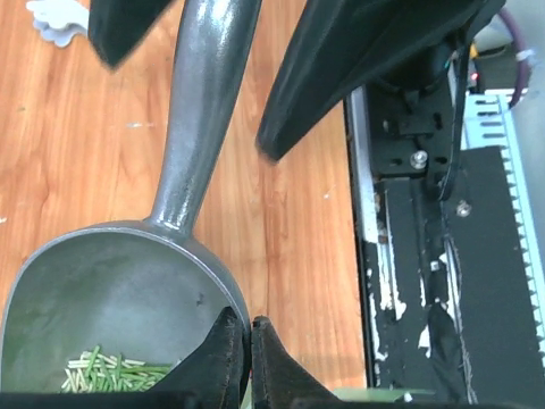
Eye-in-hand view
Question: find the forward offset of the grey metal scoop from the fingertips along the tool axis
Tell me briefly.
Answer: About 0.9 centimetres.

Question: Relative to where the hand is now, is the grey metal scoop left or right? Tell me briefly.
Answer: My answer: left.

